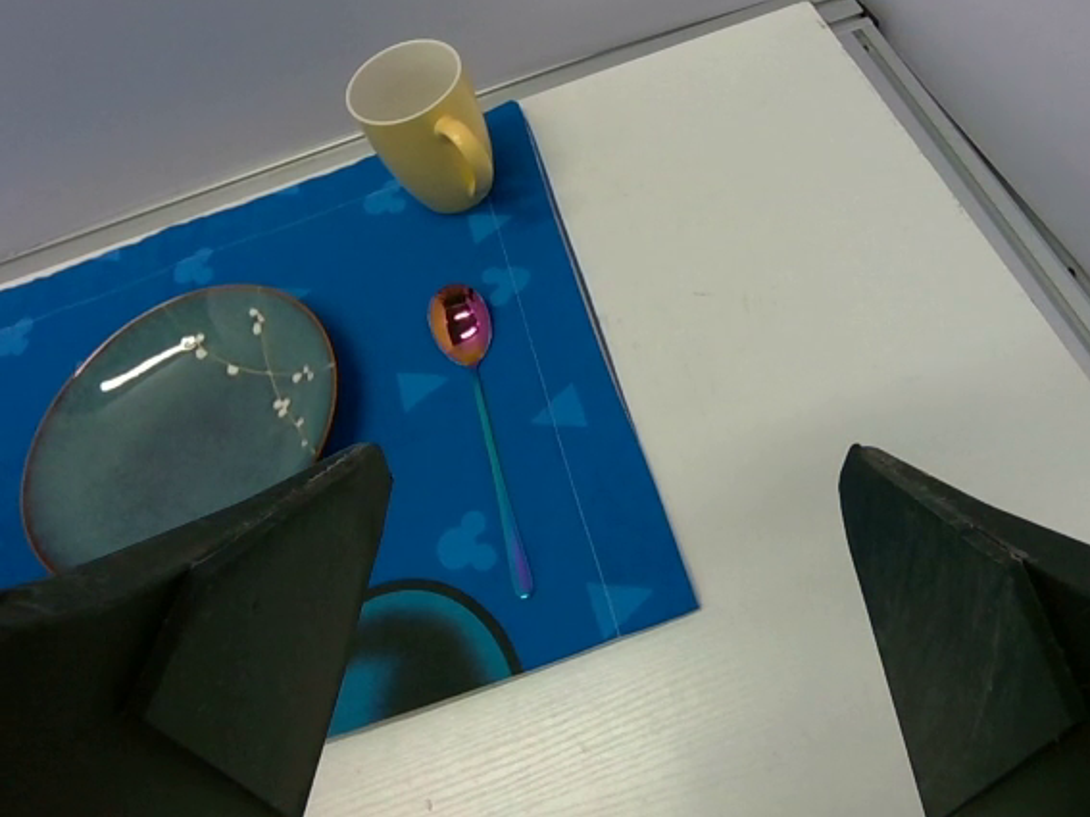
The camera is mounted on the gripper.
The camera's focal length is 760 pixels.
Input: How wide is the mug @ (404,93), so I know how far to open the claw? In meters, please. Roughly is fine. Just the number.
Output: 0.08
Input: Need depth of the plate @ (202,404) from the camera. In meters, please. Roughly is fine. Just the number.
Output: 0.51
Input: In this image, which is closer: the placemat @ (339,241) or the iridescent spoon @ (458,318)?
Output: iridescent spoon
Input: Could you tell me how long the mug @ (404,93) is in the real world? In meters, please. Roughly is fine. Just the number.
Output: 0.12
